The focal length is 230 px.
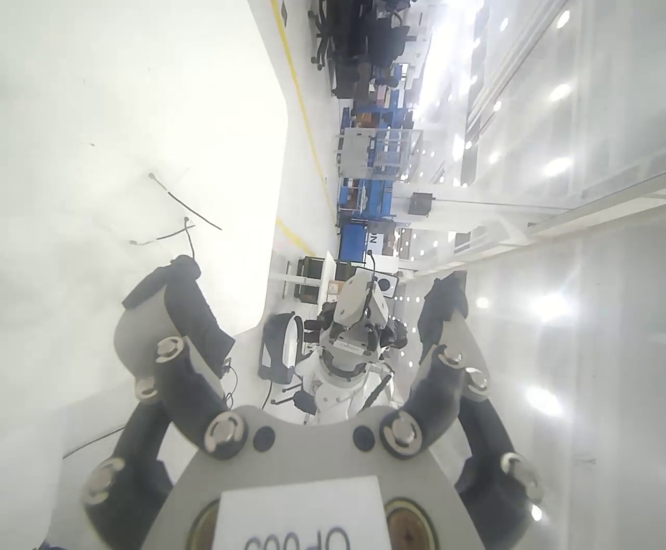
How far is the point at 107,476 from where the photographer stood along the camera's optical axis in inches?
2.40

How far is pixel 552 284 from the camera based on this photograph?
402.3cm

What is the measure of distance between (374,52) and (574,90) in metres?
3.735

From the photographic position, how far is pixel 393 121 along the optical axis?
502.6cm

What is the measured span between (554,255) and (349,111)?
4.766 metres

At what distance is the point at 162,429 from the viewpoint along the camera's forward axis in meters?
0.074

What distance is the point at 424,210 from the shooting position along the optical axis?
541.2 centimetres

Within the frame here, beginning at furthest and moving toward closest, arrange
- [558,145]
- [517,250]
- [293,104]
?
1. [517,250]
2. [558,145]
3. [293,104]

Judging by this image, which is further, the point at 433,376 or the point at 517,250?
the point at 517,250

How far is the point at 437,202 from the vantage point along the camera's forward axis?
17.115ft

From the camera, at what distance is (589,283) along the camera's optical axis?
3595mm

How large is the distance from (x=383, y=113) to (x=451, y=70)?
1.758 metres

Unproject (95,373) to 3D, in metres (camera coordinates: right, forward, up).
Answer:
(-0.225, 0.233, -0.100)

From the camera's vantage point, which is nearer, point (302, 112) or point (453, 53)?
point (302, 112)

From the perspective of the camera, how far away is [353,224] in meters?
5.835

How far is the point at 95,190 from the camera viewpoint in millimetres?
210

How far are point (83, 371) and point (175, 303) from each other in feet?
0.751

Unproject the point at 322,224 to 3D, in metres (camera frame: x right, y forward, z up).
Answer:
(0.048, 4.332, 0.910)

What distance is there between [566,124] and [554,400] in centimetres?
454.1

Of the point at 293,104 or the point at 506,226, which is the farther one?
the point at 506,226

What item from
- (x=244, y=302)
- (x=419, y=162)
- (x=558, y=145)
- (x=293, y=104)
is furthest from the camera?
(x=419, y=162)

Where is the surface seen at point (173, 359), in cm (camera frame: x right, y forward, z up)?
(-4.6, 7.3, -2.7)

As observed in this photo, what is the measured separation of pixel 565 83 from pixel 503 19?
5.910ft
